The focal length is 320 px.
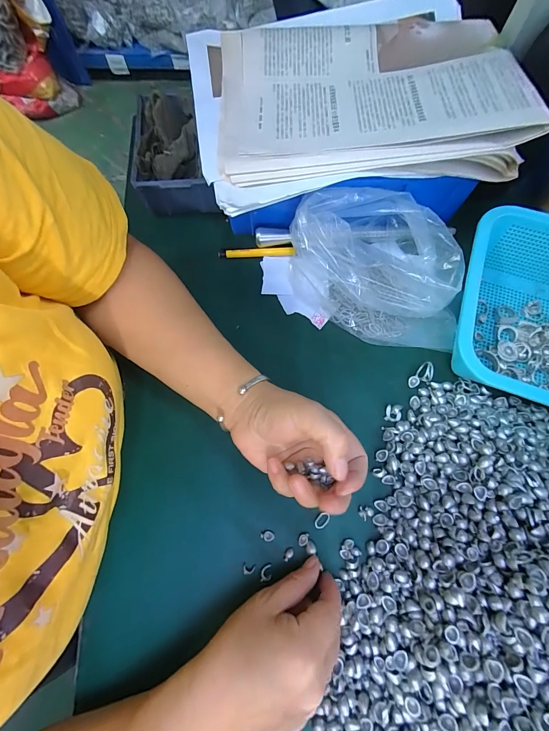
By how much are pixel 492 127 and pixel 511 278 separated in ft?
0.553

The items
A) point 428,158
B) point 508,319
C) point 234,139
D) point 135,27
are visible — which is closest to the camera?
point 428,158

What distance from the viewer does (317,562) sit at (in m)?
0.271

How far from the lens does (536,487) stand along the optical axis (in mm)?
255

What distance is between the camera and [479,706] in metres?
0.215

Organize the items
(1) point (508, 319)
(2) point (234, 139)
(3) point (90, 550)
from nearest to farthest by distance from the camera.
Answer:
(3) point (90, 550) < (2) point (234, 139) < (1) point (508, 319)

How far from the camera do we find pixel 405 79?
0.295 meters

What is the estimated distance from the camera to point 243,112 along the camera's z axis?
11.83 inches

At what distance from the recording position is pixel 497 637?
22.5 cm

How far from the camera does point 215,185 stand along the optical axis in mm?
290

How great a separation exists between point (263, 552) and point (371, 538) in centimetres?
9.8

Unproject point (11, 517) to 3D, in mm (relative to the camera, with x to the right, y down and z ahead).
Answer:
(-139, 81, 175)

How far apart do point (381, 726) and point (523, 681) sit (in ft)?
0.350

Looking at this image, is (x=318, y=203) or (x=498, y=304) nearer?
(x=318, y=203)

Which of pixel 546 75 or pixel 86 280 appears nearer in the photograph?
pixel 86 280

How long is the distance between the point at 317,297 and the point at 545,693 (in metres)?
0.350

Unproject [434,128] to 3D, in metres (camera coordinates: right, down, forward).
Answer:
(0.138, -0.203, 0.261)

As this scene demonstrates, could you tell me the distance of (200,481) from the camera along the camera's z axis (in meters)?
0.303

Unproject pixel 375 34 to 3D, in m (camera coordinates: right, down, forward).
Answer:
(0.105, -0.344, 0.316)

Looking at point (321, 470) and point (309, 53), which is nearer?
point (321, 470)

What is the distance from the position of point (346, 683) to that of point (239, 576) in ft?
0.370

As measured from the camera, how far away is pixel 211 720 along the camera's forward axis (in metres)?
0.202

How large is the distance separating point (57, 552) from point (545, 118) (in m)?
0.469
